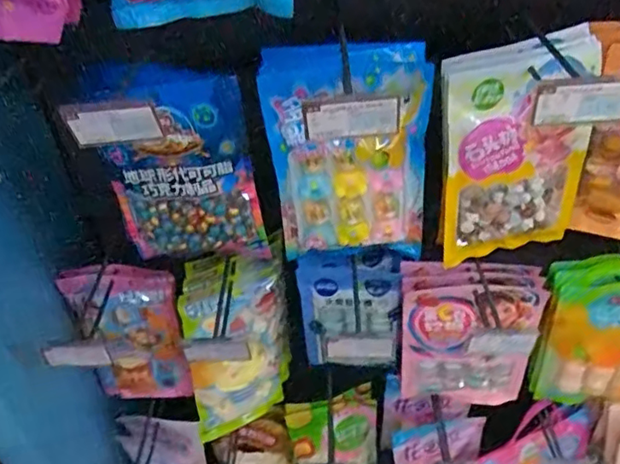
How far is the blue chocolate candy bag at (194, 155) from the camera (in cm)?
63.8
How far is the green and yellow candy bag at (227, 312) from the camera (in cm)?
85.9
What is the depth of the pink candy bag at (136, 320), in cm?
86.1
